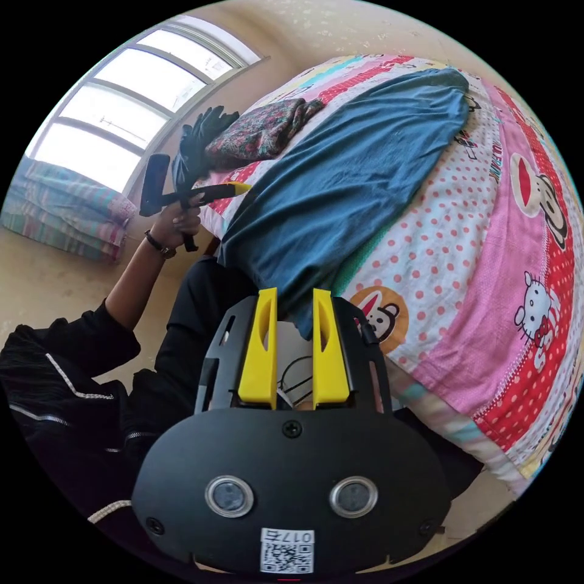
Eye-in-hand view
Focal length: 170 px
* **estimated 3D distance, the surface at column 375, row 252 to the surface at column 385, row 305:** 58 mm.
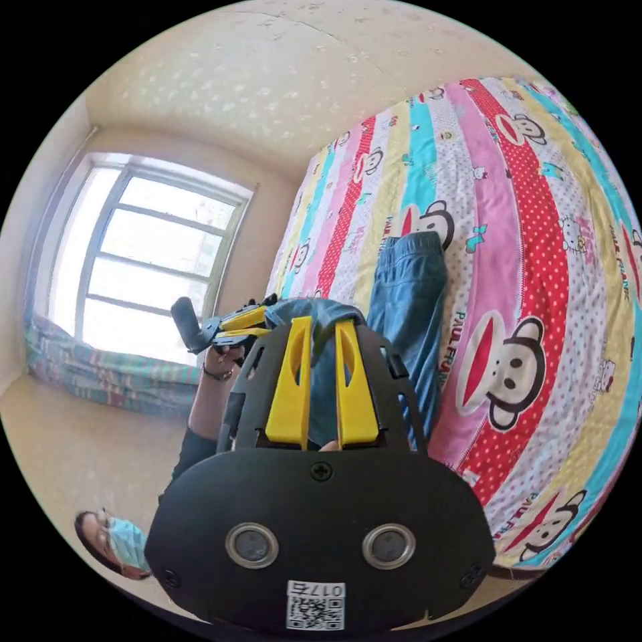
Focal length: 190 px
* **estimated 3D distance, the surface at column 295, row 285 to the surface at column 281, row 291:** 154 mm.
